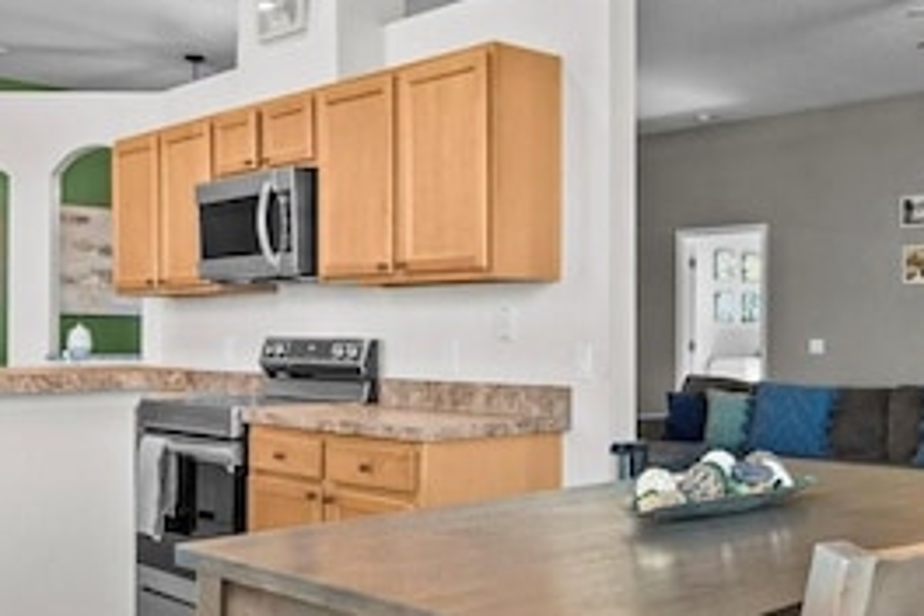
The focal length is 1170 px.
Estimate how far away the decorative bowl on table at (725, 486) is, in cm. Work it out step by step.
Edges: (631, 499), (796, 477)
Physical size ≈ 27.4 cm
Apparent size = sqrt((796 - 631)^2 + (499 - 477)^2) = 166 px
Depth = focal length * physical size / apparent size = 1170 * 27.4 / 166 = 193.1 cm
